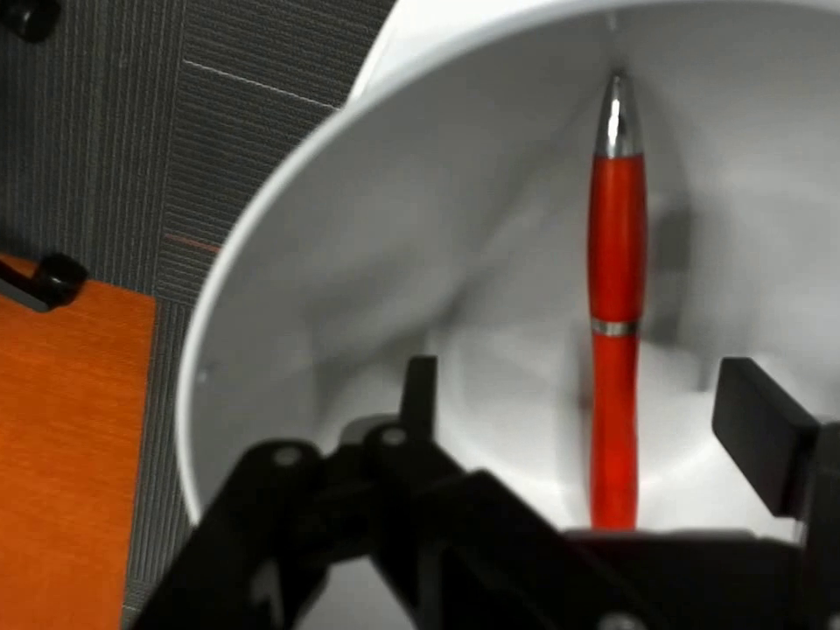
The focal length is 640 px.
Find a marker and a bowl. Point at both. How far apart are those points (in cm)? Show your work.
Marker: at (618, 245), depth ~ 14.2 cm
Bowl: at (838, 263), depth ~ 15.1 cm
Gap across the image ~ 5.4 cm
Depth gap = 15.1 - 14.2 = 0.9 cm
Total distance = sqrt(gap across the image**2 + depth gap**2) = sqrt(5.4**2 + 0.9**2) = 5.5 cm
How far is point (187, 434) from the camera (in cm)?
11.7
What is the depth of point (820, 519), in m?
0.090
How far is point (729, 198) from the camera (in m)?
0.153
